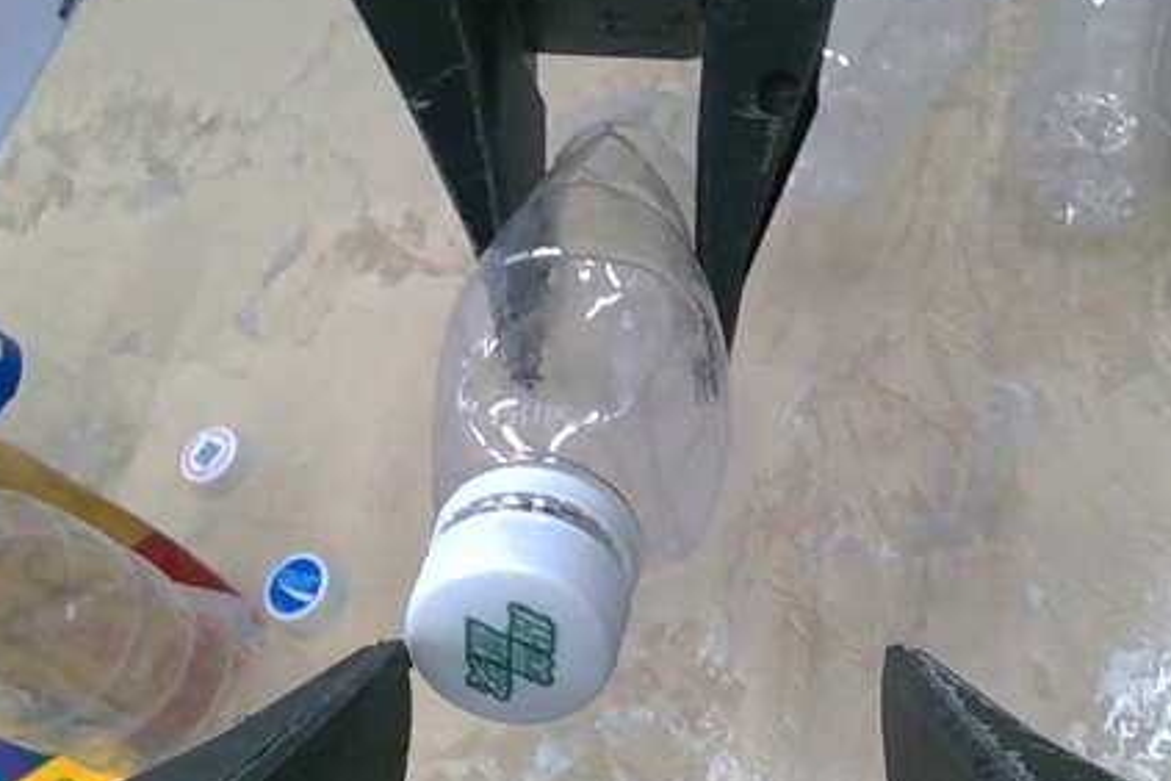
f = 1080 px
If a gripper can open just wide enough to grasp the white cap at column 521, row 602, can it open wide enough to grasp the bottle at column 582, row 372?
no
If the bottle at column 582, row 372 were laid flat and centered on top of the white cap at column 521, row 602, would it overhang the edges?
yes
